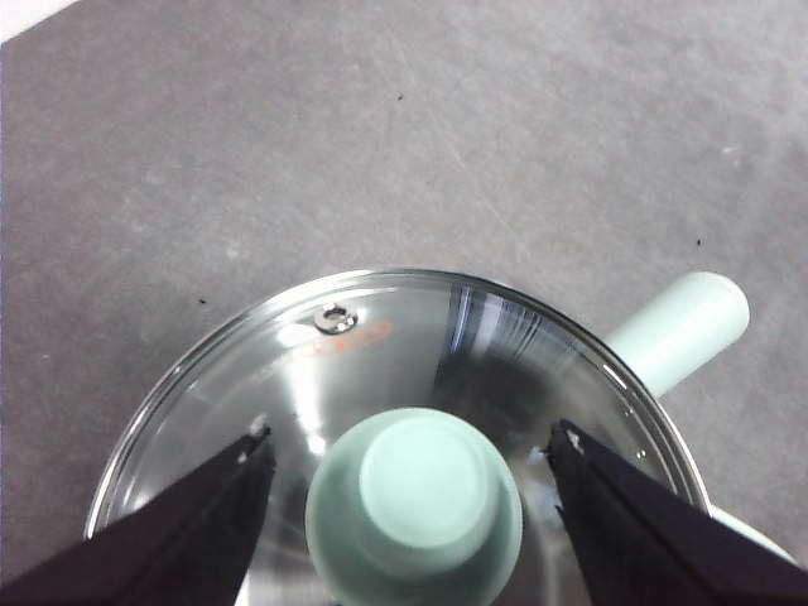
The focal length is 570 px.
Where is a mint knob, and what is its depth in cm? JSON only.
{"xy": [414, 508], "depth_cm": 10.9}
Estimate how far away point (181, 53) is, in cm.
45.7
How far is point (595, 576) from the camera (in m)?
0.10
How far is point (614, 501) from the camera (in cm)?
9.0
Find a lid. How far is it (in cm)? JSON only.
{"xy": [379, 379], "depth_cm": 18.5}
